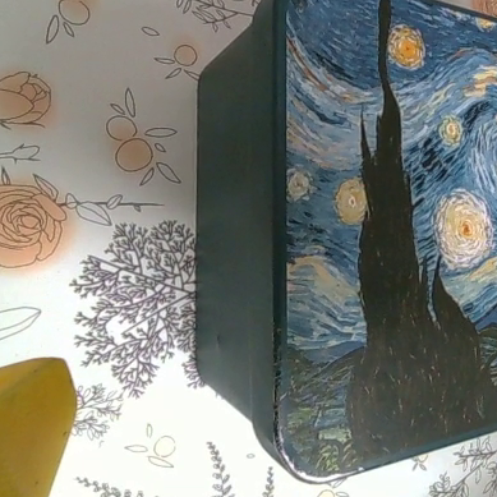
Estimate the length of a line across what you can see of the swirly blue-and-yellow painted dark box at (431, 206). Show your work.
Real size ≈ 12.6 cm
Opposite edges: (431, 1), (431, 449)
Size in pixels = 449 − 1 = 448 px
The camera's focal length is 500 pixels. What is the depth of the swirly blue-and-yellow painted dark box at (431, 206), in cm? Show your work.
Distance = focal length × real size ÷ size in pixels = 500 × 12.6 ÷ 448 = 14.1 cm
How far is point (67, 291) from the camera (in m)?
0.161
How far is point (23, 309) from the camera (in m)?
0.154
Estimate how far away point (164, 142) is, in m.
0.179
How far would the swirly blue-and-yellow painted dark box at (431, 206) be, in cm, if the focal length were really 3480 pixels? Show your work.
Distance = focal length × real size ÷ size in pixels = 3480 × 12.6 ÷ 448 = 97.9 cm
